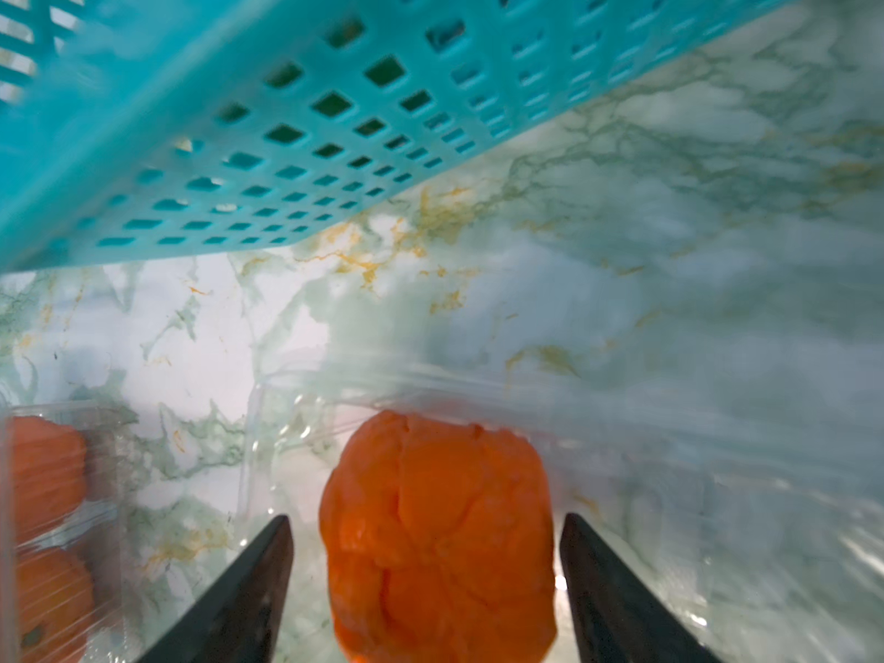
Where along the depth axis is the container seen at (762, 521), counting from the camera (centimetres)? Roughly is fine. Digits only. 10
From the wrist camera, does the container seen at (762, 521) show up left or right of the gripper? right
